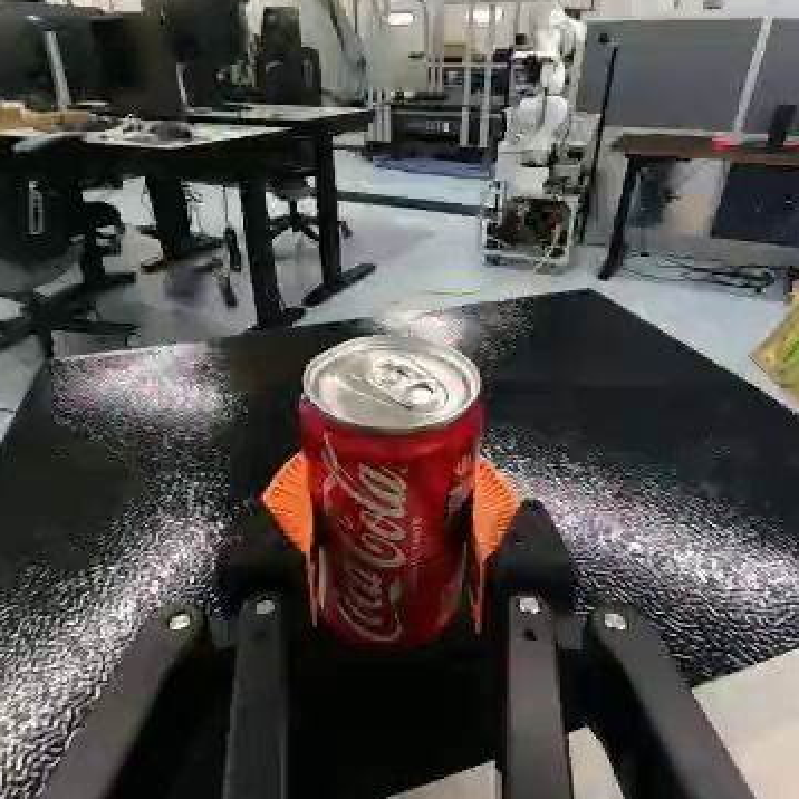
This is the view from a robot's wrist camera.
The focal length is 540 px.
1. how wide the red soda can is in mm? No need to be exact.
47 mm
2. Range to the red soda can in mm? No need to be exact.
147 mm
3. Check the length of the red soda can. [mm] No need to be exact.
102 mm
